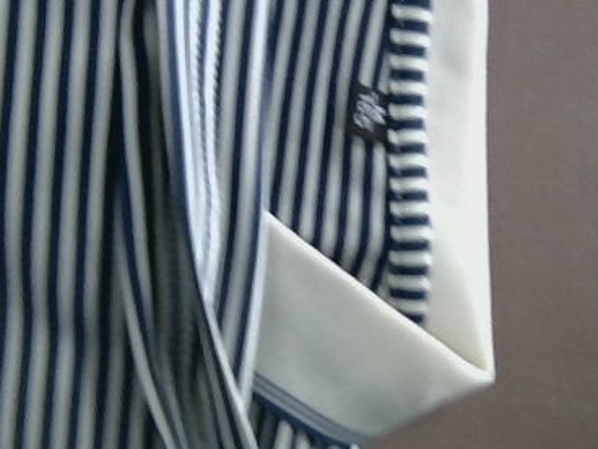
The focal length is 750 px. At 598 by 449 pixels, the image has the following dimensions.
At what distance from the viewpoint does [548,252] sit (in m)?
0.228

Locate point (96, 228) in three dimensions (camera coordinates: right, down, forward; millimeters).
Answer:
(-49, 1, 184)

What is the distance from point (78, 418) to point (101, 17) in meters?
0.098

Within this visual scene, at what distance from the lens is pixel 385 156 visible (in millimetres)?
204

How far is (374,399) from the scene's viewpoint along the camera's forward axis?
0.646ft

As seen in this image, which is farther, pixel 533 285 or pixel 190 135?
pixel 533 285

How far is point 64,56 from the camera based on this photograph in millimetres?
182

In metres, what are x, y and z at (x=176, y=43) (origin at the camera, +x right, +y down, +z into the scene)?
(-0.029, -0.043, 0.181)

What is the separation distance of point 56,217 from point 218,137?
0.142 feet

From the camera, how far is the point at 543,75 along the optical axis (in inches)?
9.00

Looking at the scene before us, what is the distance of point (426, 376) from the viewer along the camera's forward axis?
19.7 cm

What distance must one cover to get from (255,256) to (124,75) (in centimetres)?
5.4

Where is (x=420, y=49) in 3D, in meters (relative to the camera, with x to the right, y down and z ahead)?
(0.033, -0.048, 0.205)

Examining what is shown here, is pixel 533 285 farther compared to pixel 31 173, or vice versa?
pixel 533 285

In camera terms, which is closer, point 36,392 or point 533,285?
point 36,392

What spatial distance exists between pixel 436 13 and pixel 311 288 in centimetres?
8.3

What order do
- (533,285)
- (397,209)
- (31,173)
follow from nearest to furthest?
(31,173) < (397,209) < (533,285)

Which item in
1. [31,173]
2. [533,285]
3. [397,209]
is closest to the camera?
[31,173]

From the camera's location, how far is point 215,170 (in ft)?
0.613

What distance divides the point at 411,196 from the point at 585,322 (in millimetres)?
75

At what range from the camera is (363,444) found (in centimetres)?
21.1

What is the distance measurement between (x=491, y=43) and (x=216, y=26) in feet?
0.282

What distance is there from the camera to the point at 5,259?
18.1 cm
